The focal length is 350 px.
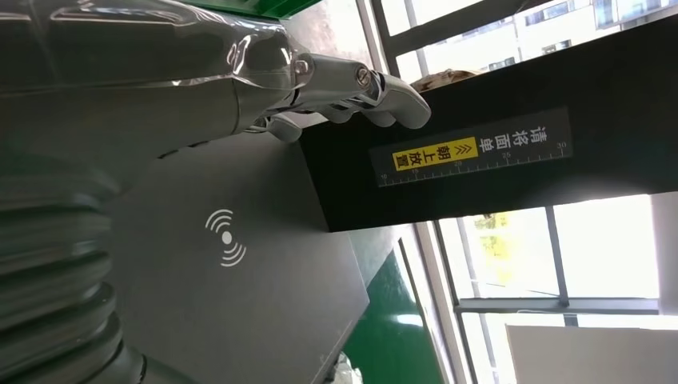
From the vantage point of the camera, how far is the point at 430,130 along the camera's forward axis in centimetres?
35.6

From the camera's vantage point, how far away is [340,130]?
39.6 centimetres

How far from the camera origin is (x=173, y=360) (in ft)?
0.763
